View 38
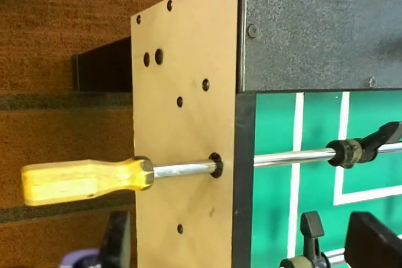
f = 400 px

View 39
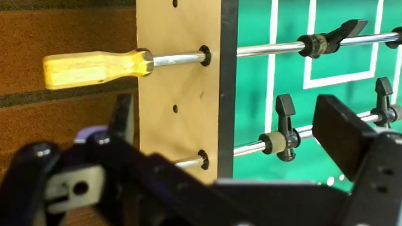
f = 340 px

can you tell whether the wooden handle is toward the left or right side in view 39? left
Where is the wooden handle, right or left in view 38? left
